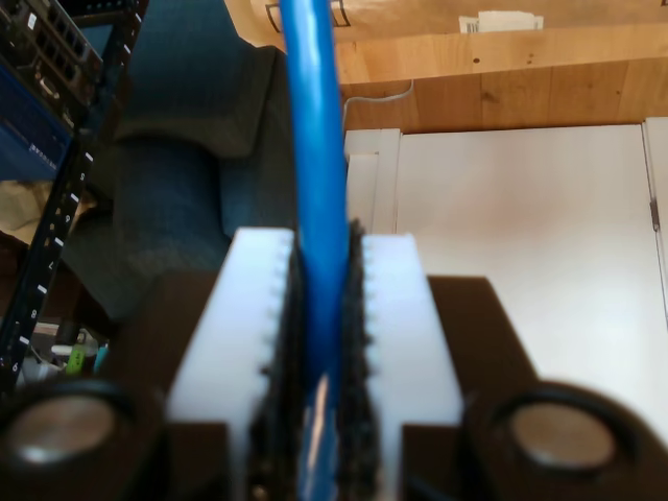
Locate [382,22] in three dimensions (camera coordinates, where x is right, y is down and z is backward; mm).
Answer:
(40, -220, -621)

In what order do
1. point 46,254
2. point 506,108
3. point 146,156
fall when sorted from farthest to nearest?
point 506,108 > point 146,156 > point 46,254

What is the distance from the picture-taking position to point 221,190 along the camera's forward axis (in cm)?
129.5

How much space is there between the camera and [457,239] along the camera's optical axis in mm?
1965

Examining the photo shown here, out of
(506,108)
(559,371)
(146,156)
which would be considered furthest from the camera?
(506,108)

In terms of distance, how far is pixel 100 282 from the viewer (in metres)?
1.837

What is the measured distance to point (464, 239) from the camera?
1.961 m

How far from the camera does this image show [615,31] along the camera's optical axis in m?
0.685

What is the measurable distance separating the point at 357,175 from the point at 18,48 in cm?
169.1

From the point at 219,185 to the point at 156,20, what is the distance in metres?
0.406

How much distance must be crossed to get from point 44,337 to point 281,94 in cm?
234.6

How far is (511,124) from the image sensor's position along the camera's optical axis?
2.123 metres

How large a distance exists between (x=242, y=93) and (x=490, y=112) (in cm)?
107.1

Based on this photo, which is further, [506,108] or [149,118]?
[506,108]

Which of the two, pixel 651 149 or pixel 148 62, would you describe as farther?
pixel 651 149

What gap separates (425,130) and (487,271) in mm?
596

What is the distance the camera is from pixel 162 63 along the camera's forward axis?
4.287 ft

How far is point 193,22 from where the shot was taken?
1.361 metres

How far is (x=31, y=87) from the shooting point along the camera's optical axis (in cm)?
51.8

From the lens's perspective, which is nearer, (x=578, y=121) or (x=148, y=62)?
(x=148, y=62)

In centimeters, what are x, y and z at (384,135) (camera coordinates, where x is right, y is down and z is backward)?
(15.1, -39.8, -223.7)

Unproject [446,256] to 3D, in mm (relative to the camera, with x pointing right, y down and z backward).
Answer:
(319, 24, -1941)

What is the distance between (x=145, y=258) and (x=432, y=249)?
102.6 centimetres
